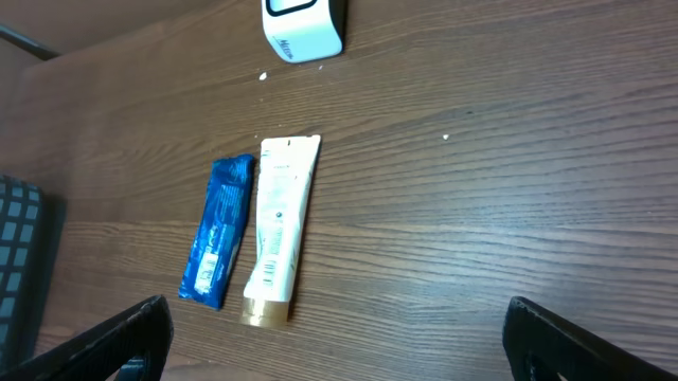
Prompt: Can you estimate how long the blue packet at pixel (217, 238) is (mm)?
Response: 180 millimetres

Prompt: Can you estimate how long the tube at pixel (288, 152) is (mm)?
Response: 211 millimetres

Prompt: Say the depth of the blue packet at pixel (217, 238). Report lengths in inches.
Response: 15.5 inches

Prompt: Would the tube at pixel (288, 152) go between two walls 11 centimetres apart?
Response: yep

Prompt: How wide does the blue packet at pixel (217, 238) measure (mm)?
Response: 50 millimetres

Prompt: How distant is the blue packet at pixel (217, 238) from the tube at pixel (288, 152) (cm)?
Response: 12.8 centimetres

